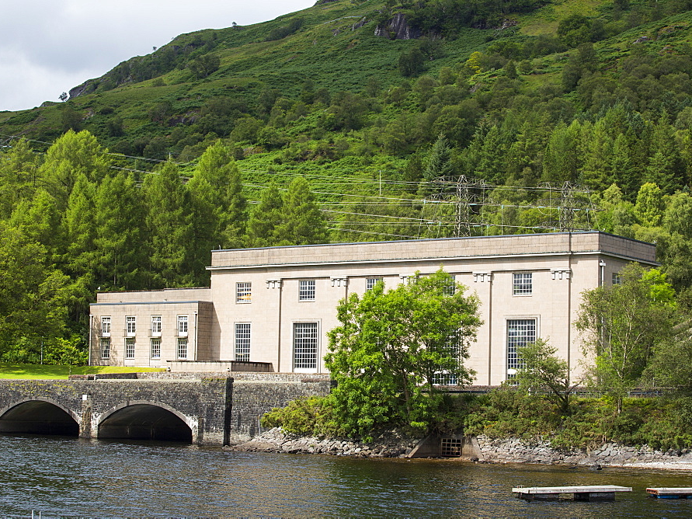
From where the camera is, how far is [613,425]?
167ft

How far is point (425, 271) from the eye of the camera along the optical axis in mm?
65714

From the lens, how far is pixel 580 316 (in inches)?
2217

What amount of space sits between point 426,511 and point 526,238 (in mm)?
28032

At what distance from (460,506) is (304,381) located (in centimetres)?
2058

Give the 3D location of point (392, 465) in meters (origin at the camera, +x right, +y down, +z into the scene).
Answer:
(2.42, 10.73, 50.27)

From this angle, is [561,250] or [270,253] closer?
[561,250]

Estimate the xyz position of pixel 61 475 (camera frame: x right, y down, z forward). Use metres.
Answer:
(-13.80, 10.50, 47.03)

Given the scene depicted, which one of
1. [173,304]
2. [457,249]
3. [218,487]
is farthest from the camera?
[173,304]

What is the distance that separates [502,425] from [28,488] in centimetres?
2457

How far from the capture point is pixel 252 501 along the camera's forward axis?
40.3m

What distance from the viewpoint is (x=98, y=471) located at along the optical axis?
48.4 metres

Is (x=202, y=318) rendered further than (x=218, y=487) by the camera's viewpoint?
Yes

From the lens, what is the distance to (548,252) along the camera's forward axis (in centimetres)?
6135

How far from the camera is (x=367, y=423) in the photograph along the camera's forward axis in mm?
52743

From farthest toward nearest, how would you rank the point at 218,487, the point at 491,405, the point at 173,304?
the point at 173,304, the point at 491,405, the point at 218,487

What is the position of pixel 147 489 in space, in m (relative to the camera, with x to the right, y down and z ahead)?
(-8.89, 10.26, 43.28)

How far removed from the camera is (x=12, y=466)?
4996 cm

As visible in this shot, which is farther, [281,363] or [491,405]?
[281,363]

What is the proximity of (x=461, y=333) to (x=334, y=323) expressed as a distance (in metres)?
14.9

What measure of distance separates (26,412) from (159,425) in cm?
977

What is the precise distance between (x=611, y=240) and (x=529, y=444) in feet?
54.4

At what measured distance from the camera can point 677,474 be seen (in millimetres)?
46517
